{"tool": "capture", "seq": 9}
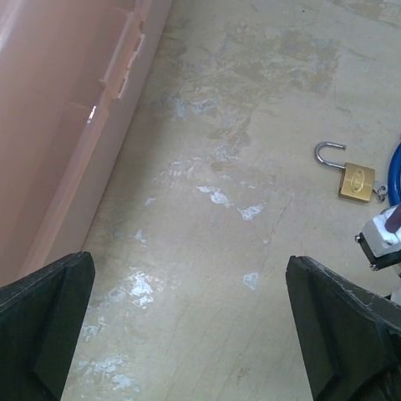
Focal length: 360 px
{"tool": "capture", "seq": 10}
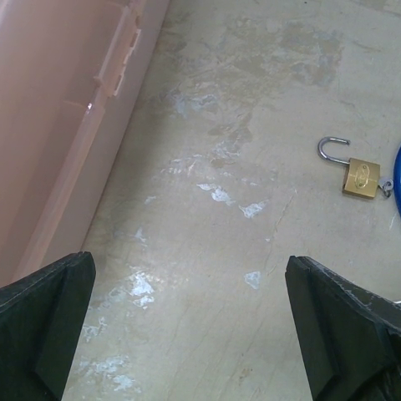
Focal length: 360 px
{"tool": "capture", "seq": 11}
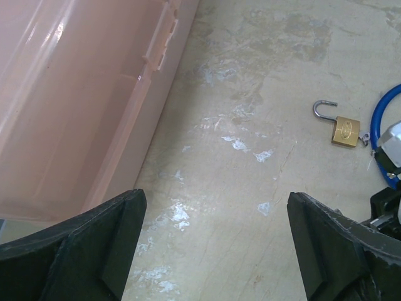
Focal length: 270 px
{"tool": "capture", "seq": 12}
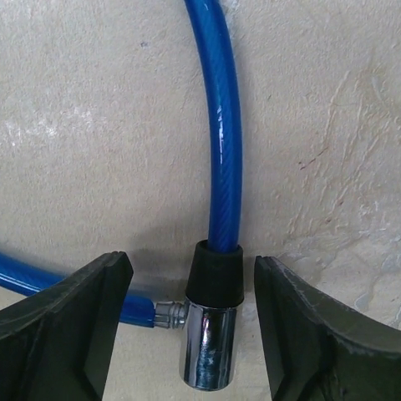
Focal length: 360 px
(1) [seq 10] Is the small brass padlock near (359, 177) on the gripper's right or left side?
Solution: Looks like right.
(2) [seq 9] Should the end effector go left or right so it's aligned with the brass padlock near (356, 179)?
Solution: For the brass padlock near (356, 179), it's right.
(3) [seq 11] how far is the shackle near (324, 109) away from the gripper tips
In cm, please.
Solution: That's about 28.6 cm.
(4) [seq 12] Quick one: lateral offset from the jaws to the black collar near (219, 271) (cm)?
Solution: Maybe 1.2 cm to the right.
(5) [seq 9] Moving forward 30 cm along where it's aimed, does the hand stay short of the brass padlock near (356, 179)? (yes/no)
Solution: No.
